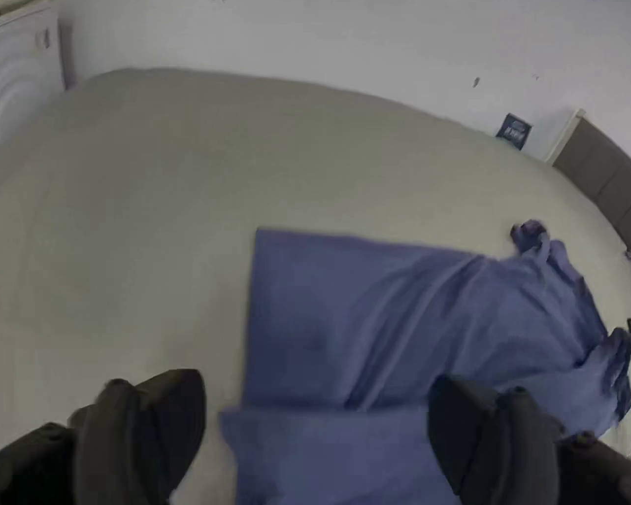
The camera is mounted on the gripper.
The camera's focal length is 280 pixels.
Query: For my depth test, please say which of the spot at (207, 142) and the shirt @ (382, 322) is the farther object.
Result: spot at (207, 142)
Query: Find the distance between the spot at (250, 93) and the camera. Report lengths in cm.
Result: 65.8
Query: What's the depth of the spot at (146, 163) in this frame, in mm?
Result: 370
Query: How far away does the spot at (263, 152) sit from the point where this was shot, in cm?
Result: 44.2
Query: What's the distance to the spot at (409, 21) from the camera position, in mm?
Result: 696
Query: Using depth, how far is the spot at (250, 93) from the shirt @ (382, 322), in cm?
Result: 67.3
